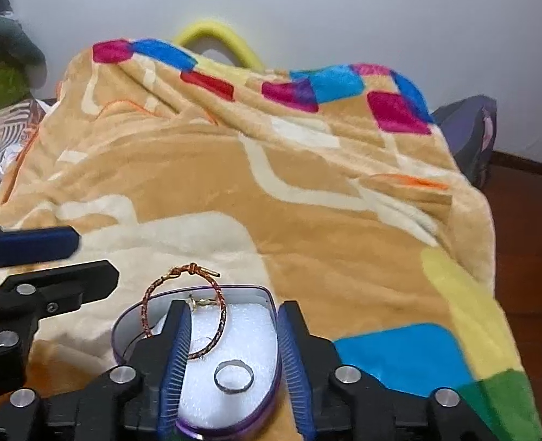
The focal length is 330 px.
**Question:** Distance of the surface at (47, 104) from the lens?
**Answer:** 81.7cm

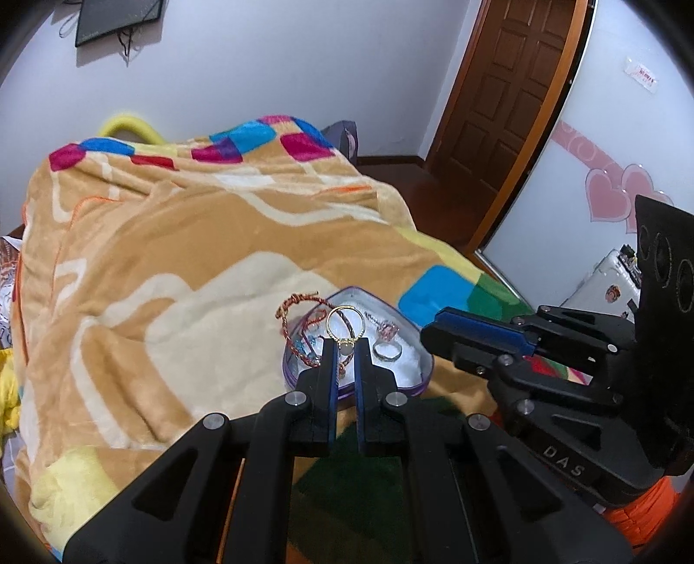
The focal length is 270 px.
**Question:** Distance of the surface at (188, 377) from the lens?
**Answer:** 16.0cm

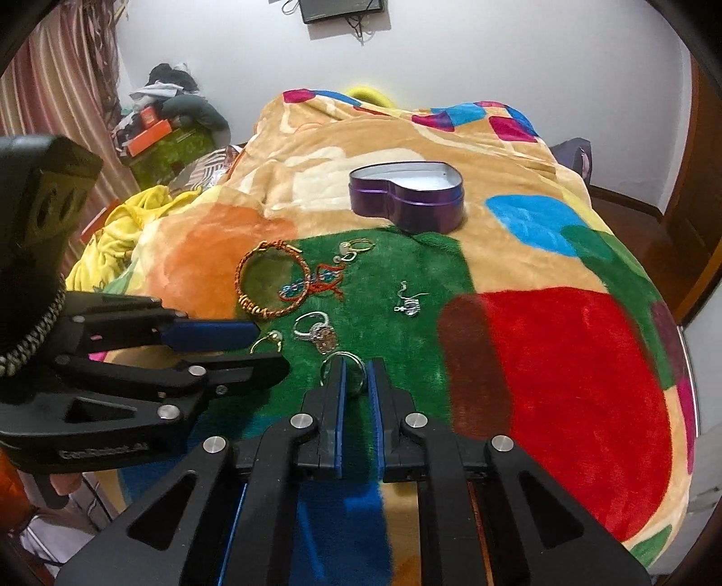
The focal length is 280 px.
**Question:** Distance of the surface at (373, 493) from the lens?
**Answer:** 8.8cm

